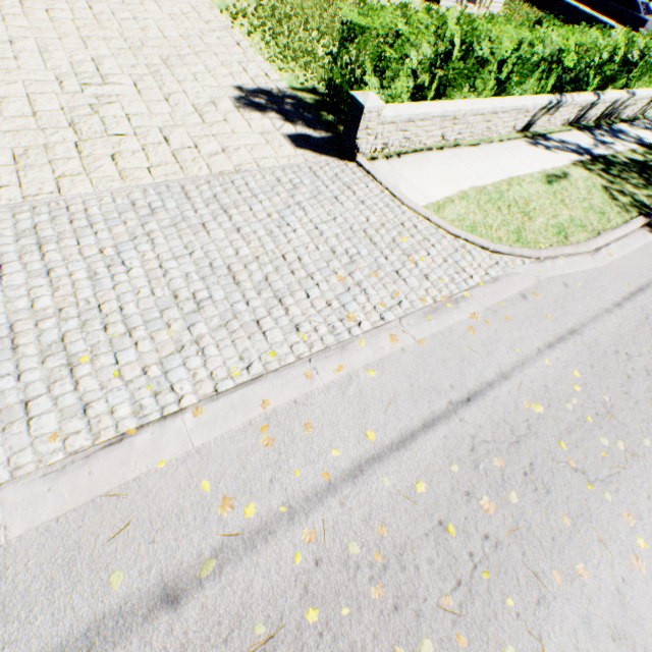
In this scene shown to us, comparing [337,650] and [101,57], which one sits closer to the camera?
[337,650]

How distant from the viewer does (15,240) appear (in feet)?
11.9

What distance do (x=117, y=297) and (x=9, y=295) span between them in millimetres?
960

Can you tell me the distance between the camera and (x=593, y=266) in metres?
5.83

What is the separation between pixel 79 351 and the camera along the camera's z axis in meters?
3.08

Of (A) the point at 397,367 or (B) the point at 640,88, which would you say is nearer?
(A) the point at 397,367

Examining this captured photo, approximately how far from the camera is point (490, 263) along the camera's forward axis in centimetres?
521

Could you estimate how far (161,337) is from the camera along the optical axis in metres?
3.33

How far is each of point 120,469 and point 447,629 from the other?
9.63ft

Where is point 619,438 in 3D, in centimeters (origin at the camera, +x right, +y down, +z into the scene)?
(355, 136, 394)

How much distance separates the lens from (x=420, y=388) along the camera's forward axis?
370 centimetres

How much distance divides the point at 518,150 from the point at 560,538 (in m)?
7.86

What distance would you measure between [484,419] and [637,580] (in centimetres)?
190

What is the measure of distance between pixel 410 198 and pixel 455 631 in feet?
18.1

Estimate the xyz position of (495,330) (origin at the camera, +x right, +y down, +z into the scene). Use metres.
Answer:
(2.31, 0.06, 4.45)

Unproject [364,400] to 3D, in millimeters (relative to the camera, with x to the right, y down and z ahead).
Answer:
(407, 799, 3477)

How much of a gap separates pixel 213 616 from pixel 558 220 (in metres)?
7.72

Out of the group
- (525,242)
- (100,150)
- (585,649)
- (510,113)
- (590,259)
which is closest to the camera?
(585,649)

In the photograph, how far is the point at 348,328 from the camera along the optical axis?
393 cm

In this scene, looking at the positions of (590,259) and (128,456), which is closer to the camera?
(128,456)

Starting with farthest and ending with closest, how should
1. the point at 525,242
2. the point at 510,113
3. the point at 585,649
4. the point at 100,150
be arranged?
the point at 510,113, the point at 525,242, the point at 100,150, the point at 585,649

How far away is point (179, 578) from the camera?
7.94ft

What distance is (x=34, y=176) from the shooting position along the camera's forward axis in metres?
4.20
